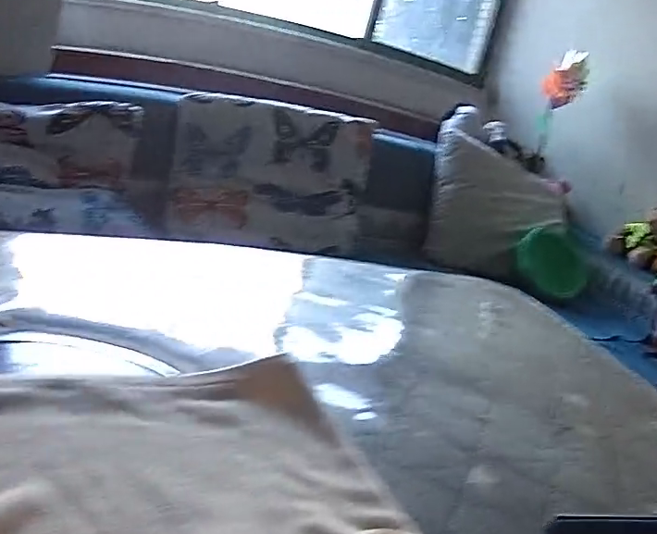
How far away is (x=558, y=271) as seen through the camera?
2261mm

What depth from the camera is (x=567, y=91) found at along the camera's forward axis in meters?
2.595

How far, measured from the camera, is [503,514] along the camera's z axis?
1.145 feet

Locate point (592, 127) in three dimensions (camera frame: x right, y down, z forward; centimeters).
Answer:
(111.6, -64.5, 276.1)

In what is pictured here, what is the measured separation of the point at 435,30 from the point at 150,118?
1.851 m

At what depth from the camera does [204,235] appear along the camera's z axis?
1869mm

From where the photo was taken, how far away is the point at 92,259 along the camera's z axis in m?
0.559

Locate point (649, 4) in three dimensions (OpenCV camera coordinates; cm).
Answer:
(131.9, -117.4, 251.2)

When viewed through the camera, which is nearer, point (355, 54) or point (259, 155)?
point (259, 155)

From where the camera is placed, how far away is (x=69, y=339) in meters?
0.413

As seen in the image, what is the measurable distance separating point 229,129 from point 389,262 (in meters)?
0.631

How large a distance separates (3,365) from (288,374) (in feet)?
0.547

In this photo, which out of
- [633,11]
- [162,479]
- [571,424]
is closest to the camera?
[162,479]

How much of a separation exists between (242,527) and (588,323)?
1.969 m

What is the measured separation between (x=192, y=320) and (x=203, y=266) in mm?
129

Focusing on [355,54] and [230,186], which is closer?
[230,186]

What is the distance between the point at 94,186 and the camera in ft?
5.636

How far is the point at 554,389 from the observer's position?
562 mm

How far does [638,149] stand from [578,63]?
0.409 m

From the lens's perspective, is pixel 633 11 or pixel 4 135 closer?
pixel 4 135

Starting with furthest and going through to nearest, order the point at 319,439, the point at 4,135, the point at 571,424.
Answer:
the point at 4,135 → the point at 571,424 → the point at 319,439

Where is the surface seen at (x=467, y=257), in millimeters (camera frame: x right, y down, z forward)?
(465, -42, 2284)

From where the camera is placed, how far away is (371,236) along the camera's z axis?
7.426 feet
